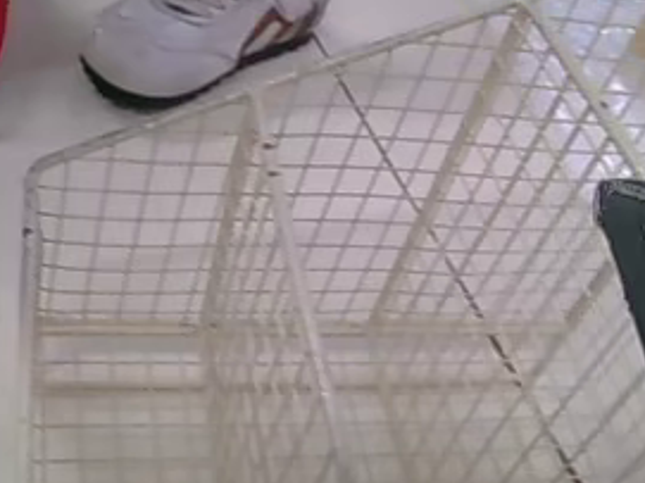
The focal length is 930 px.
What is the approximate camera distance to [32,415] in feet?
1.112

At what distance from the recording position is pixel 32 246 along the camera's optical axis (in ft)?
0.957

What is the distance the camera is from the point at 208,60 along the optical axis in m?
0.459

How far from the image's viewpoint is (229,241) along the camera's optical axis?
323 millimetres

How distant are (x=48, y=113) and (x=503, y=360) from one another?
9.78 inches

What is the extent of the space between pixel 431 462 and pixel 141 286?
139 millimetres

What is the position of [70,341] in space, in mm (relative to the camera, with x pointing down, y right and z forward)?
(40, -101, 366)

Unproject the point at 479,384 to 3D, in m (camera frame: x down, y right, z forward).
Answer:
(0.060, 0.065, 0.405)

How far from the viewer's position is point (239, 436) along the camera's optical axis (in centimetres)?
36.0

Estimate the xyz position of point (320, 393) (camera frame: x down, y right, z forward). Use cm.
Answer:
(3.5, -0.1, 21.5)

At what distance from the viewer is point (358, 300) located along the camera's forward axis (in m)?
0.423

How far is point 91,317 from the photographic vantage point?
37.7cm

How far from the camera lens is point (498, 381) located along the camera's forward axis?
0.408 m

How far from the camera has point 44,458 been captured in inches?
12.91
